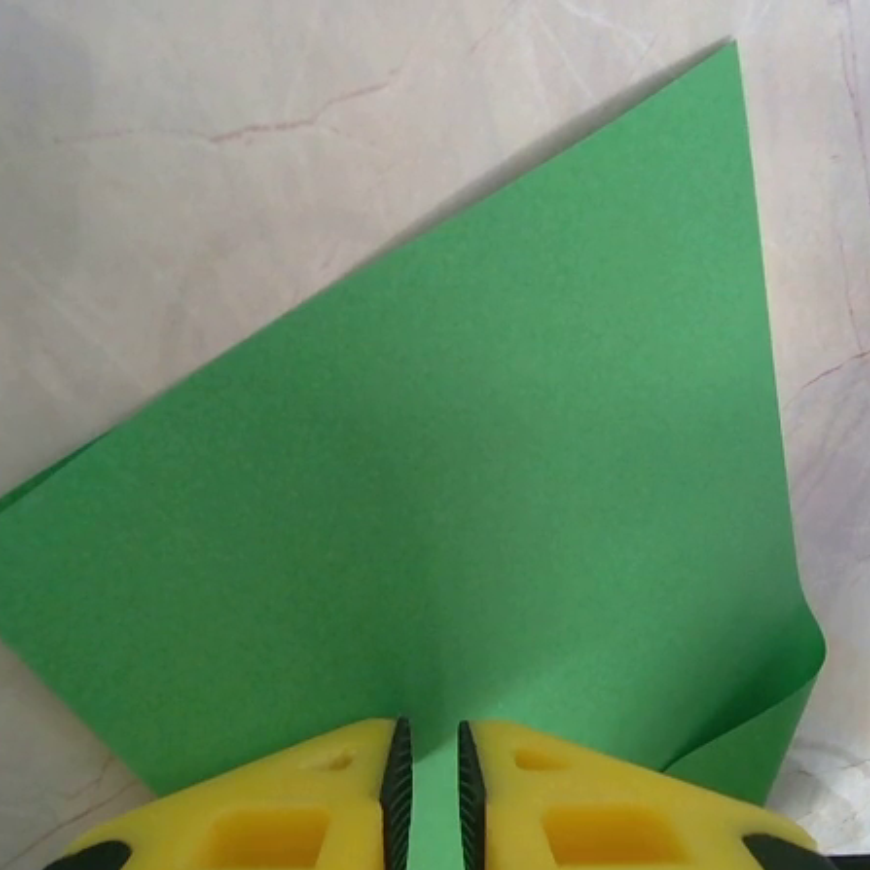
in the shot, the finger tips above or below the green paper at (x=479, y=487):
Below.
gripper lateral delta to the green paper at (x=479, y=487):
0.5 cm right.
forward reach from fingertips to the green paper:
1.0 cm.
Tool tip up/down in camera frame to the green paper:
Up.
